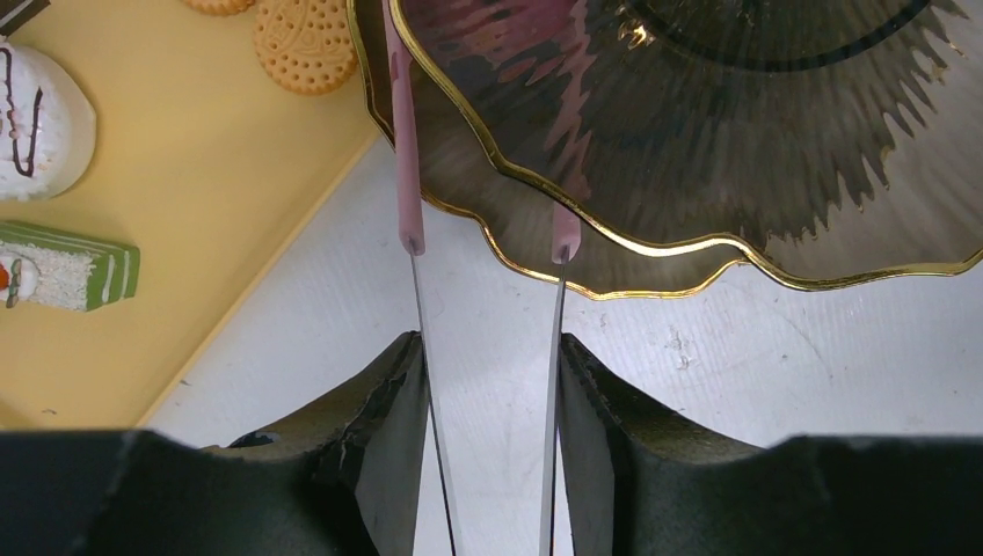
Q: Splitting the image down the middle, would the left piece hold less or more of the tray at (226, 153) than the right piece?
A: More.
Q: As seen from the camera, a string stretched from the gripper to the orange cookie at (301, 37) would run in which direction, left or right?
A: Left.
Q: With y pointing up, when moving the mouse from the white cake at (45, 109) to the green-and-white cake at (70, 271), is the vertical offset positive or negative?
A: Negative.
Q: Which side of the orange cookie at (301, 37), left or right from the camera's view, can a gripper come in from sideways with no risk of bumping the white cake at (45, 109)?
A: Right.
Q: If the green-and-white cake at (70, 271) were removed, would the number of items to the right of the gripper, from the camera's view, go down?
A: No.
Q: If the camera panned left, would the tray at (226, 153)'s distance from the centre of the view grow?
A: No.
